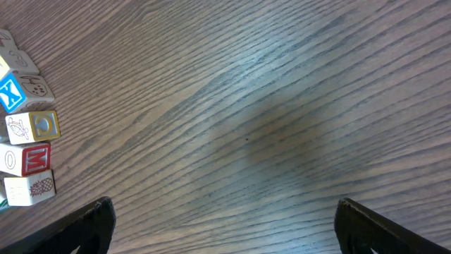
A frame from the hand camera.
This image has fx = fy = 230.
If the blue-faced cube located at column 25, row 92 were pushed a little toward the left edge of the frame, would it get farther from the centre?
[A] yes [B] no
A
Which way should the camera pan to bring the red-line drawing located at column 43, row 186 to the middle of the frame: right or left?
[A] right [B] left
B
